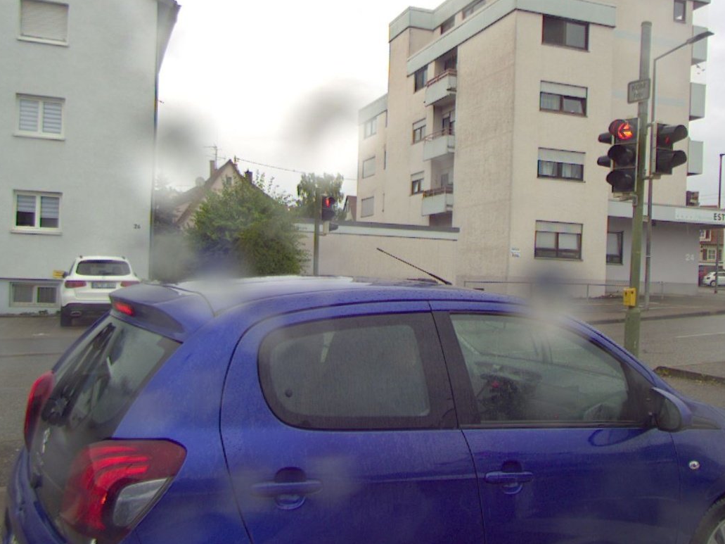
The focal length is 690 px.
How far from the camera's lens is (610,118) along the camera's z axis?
7853 millimetres

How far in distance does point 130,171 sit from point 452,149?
17.9 metres

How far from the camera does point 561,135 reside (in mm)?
30445

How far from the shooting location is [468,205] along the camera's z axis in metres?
32.4

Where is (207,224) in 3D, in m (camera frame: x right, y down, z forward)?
(-3.99, -1.18, 17.73)

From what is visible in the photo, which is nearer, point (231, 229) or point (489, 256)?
point (231, 229)

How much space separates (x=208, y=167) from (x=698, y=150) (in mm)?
45843

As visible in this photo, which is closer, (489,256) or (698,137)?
(489,256)

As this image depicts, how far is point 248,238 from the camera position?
16532 millimetres

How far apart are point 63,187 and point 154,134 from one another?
3.03 m

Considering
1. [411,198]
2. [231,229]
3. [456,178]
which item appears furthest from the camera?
[411,198]

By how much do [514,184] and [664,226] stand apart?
10039mm

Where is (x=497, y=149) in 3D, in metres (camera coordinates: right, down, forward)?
(5.82, -5.11, 30.24)

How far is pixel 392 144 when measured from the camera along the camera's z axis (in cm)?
4101

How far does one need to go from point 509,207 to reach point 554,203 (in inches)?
88.0

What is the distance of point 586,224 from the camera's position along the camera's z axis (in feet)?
102

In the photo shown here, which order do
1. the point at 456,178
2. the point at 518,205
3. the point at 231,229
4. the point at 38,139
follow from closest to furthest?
1. the point at 231,229
2. the point at 38,139
3. the point at 518,205
4. the point at 456,178

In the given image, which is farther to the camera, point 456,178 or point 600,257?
point 456,178

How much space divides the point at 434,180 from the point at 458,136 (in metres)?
3.54

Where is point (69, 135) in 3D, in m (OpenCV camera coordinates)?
(-8.49, -3.80, 19.76)

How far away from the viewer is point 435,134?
34556 mm

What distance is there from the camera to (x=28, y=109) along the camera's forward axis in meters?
19.6

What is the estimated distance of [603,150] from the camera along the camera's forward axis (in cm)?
789
